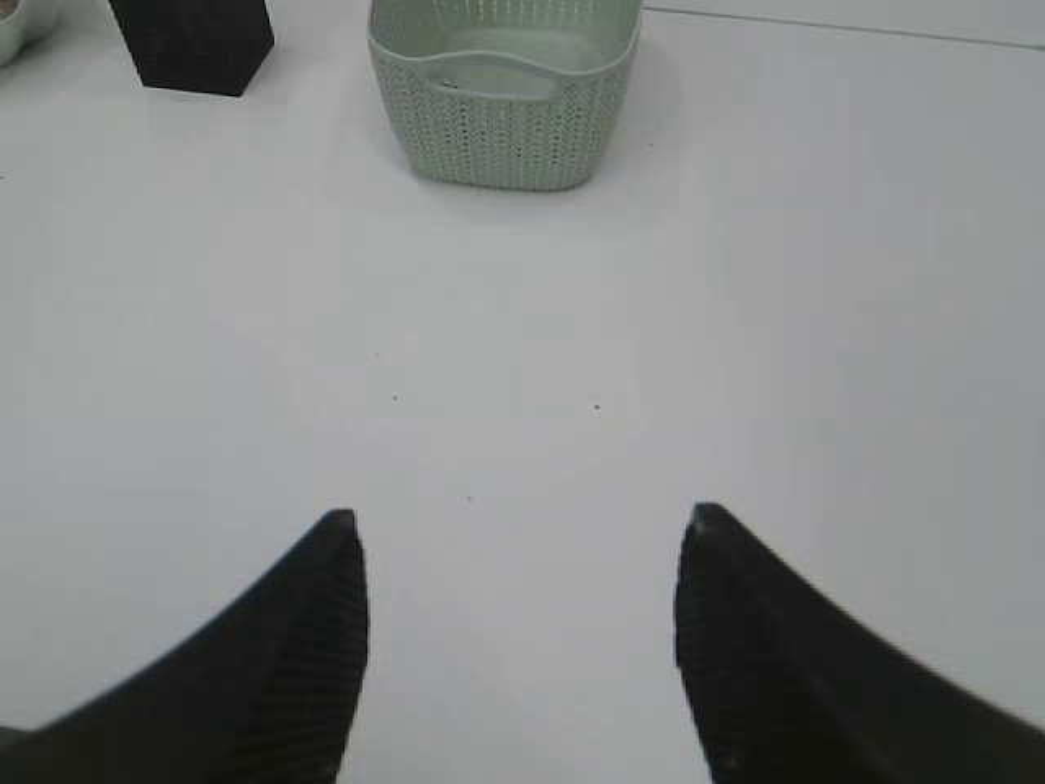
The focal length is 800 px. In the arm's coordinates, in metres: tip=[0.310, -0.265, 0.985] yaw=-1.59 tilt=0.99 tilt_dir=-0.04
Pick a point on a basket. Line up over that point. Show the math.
Basket: pixel (498, 116)
Going straight down, the gripper lands at: (490, 740)
Offset right in the picture ≈ 0.003 m
Offset up in the picture ≈ 0.308 m
Picture right, in the arm's axes = (cos(yaw), sin(yaw)) = (cos(-1.59), sin(-1.59)) = (-0.019, -1.000)
Picture up, in the arm's axes = (-sin(yaw), cos(yaw)) = (1.000, -0.019)
Move = offset right · picture right + offset up · picture up = 0.003 · (-0.019, -1.000) + 0.308 · (1.000, -0.019) = (0.308, -0.009) m
New position = tip + move = (0.310, -0.265) + (0.308, -0.009) = (0.618, -0.274) m
Distance to move = √(0.308² + (-0.009)²) = 0.308 m
Lined up to begin with (within 0.02 m)? 0.308 ≥ 0.02, so no
